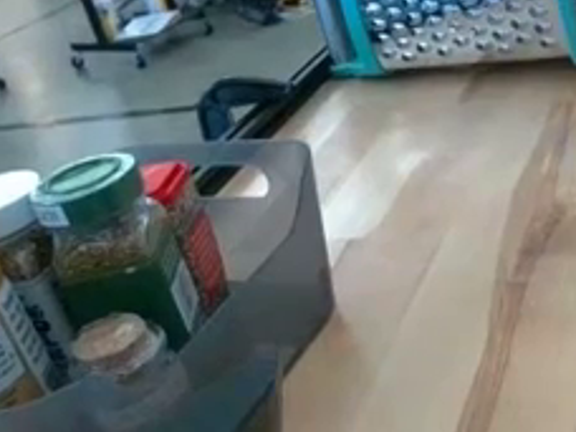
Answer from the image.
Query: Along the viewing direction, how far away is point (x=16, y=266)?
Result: 345 millimeters
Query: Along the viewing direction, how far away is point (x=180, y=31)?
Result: 4812 millimeters
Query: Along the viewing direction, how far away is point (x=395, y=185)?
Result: 518 millimeters
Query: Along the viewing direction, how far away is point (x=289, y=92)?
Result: 679 millimeters
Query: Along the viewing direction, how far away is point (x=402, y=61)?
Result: 668 millimeters
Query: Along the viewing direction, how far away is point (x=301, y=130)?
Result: 642 millimeters
